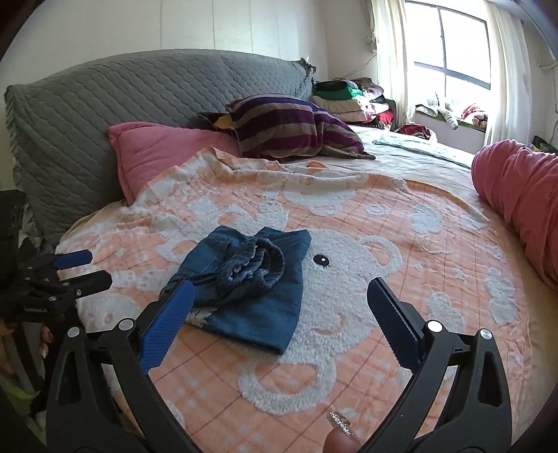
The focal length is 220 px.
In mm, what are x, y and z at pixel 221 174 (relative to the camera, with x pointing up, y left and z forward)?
(155, 185, 665)

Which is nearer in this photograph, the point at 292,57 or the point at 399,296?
the point at 399,296

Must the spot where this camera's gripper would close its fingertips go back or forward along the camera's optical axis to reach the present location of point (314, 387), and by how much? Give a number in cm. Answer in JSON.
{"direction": "forward", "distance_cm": 5.0}

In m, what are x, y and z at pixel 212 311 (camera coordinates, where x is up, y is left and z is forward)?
(-0.115, 0.085, 0.253)

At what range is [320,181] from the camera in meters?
0.590

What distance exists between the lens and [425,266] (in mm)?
325

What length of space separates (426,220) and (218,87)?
1.057 metres

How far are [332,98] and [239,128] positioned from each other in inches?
52.48

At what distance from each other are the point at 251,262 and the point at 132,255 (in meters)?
0.279

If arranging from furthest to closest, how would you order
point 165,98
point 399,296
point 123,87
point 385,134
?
point 385,134, point 165,98, point 123,87, point 399,296

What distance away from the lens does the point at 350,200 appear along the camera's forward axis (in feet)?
1.752

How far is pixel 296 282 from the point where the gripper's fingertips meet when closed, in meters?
0.178

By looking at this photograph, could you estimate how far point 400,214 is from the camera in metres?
0.472

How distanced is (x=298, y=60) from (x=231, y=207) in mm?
2019

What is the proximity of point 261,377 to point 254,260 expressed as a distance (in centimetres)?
16.1

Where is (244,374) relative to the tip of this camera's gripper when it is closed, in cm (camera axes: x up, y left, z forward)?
(-13.5, 3.9, 6.8)

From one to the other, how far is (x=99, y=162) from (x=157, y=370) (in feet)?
2.301

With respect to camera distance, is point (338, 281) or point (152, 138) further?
point (152, 138)

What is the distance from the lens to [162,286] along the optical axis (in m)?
0.315

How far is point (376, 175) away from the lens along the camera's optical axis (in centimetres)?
59.2

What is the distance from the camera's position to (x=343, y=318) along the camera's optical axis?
0.861 ft

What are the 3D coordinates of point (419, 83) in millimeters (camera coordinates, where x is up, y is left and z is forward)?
(1845, -1866, 1941)

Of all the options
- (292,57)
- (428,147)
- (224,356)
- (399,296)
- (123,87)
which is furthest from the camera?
(292,57)

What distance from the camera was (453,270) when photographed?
0.301m

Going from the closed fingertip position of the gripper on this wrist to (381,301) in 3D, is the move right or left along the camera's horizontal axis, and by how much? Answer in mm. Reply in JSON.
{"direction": "right", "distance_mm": 49}

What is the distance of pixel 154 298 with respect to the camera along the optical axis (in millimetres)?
291

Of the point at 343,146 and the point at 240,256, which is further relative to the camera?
the point at 343,146
